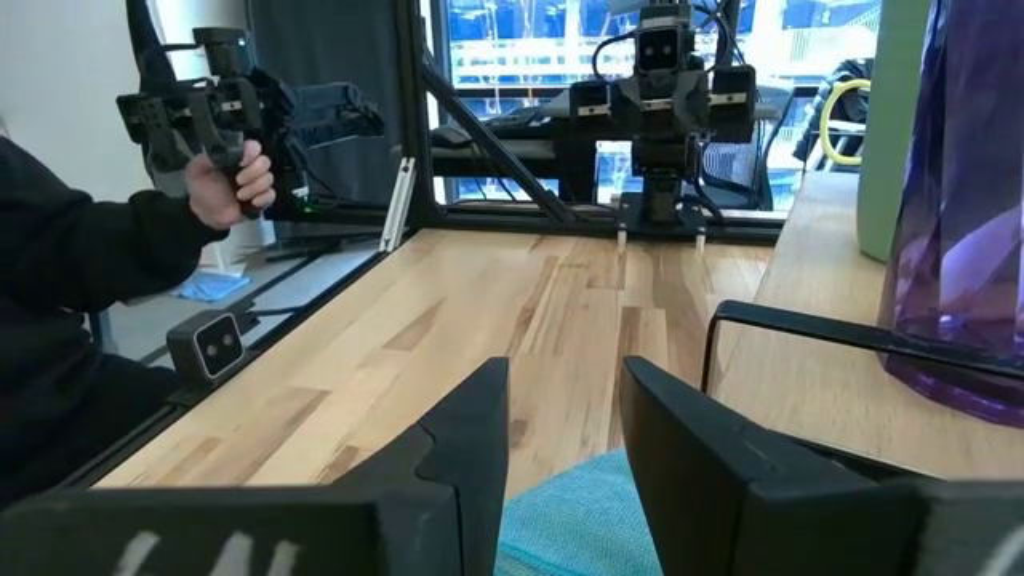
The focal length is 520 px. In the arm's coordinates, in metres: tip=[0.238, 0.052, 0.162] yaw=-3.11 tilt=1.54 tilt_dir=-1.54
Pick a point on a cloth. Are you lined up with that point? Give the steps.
Cloth: pixel (573, 522)
Where the gripper would land, going straight down: below the image
Offset right in the image: about 0.014 m
Offset up in the image: about 0.099 m
Image right, in the arm's axes = (cos(yaw), sin(yaw)) = (cos(-3.11), sin(-3.11)) = (-1.000, -0.032)
Image up, in the arm's axes = (-sin(yaw), cos(yaw)) = (0.032, -1.000)
Move = offset right * image right + offset up * image up = 0.014 * (-1.000, -0.032) + 0.099 * (0.032, -1.000) = (-0.011, -0.099) m
Goal = tip + move = (0.238, 0.052) + (-0.011, -0.099) = (0.227, -0.047) m
Length of the move = sqrt((-0.011)^2 + (-0.099)^2) = 0.100 m
Lined up (within 0.02 m)? 0.100 >= 0.02, so no
